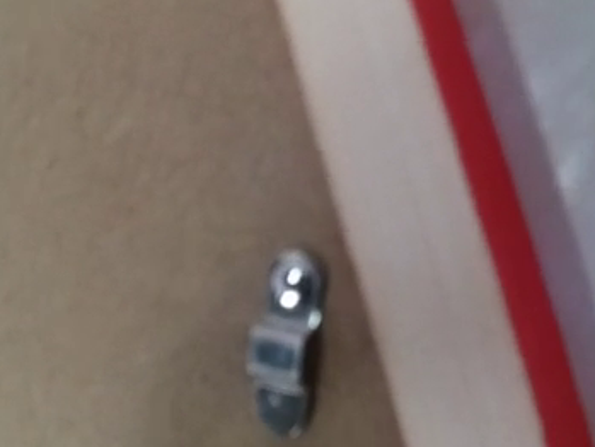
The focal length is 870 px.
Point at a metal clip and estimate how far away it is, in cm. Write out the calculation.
Location: (282, 357)
Edge pixels: (273, 431), (294, 250)
Size in pixels = √((294 − 273)² + (431 − 250)²) = 182 px
True size ≈ 2.7 cm
Distance from the camera = focal length × true size / size in pixels = 870 × 2.7 / 182 = 12.9 cm
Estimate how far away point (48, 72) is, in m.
0.149
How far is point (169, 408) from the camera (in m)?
0.139
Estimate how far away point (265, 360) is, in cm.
12.3
